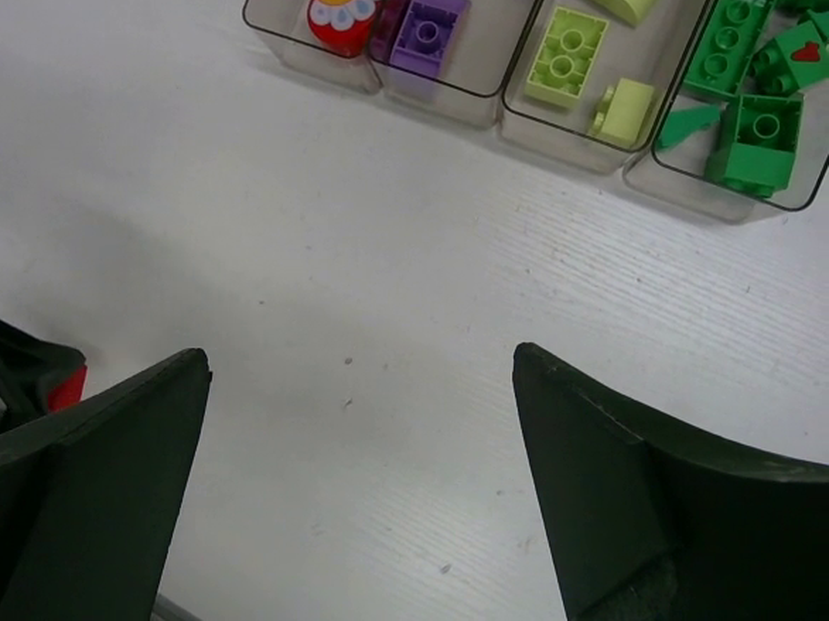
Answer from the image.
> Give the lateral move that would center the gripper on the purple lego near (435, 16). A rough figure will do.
That's 4 centimetres right.
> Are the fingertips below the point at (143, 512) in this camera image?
No.
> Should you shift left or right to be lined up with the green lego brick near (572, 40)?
For the green lego brick near (572, 40), it's right.
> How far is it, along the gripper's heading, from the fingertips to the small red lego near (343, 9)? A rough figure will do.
Around 26 centimetres to go.
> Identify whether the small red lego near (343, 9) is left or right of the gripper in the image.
The small red lego near (343, 9)? left.
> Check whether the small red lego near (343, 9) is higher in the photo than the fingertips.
Yes.
